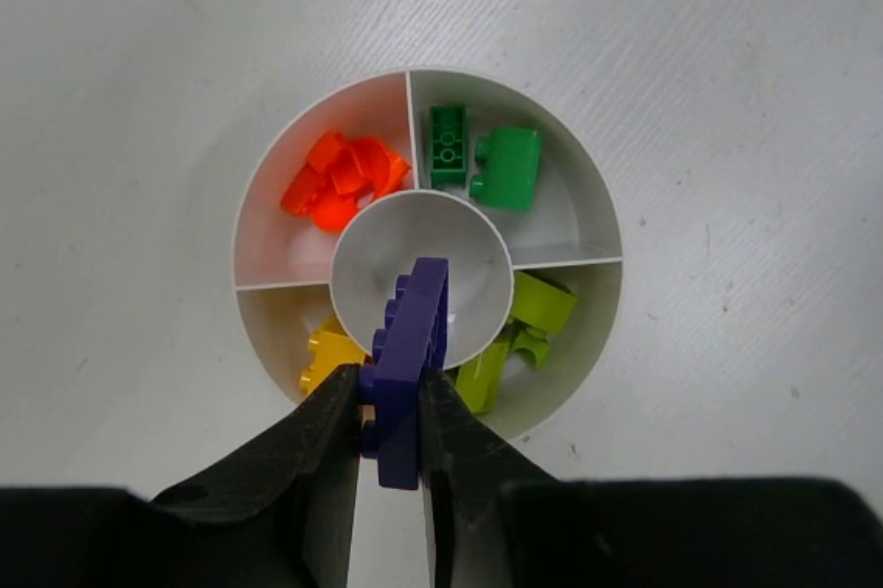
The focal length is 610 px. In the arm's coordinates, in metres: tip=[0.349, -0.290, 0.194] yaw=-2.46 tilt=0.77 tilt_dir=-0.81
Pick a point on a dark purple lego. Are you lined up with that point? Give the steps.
Dark purple lego: at (412, 345)
Going straight down, the gripper lands at: (387, 377)
Gap right in the picture ≈ 0.007 m
Gap up in the picture ≈ 0.010 m
Picture right, in the arm's axes = (cos(yaw), sin(yaw)) = (cos(-2.46), sin(-2.46)) = (-0.777, -0.630)
Picture up, in the arm's axes = (-sin(yaw), cos(yaw)) = (0.630, -0.777)
Move = gap right × picture right + gap up × picture up = 0.007 × (-0.777, -0.630) + 0.010 × (0.630, -0.777) = (0.001, -0.012) m
New position = tip + move = (0.349, -0.290) + (0.001, -0.012) = (0.350, -0.302) m
Distance to move = √(0.001² + (-0.012)²) = 0.012 m
Lined up (within 0.02 m)? 0.012 < 0.02, so yes
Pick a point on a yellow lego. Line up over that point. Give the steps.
Yellow lego: at (332, 348)
Going straight down, the gripper lands at: (387, 377)
Gap right in the picture ≈ -0.032 m
Gap up in the picture ≈ -0.009 m (measured parallel to the ground, though from here the point appears above the landing spot)
Picture right, in the arm's axes = (cos(yaw), sin(yaw)) = (cos(-2.46), sin(-2.46)) = (-0.777, -0.630)
Picture up, in the arm's axes = (-sin(yaw), cos(yaw)) = (0.630, -0.777)
Move = gap right × picture right + gap up × picture up = -0.032 × (-0.777, -0.630) + (-0.009) × (0.630, -0.777) = (0.019, 0.027) m
New position = tip + move = (0.349, -0.290) + (0.019, 0.027) = (0.368, -0.263) m
Distance to move = √(0.019² + 0.027²) = 0.033 m
Lined up already (within 0.02 m)? 0.033 ≥ 0.02, so no
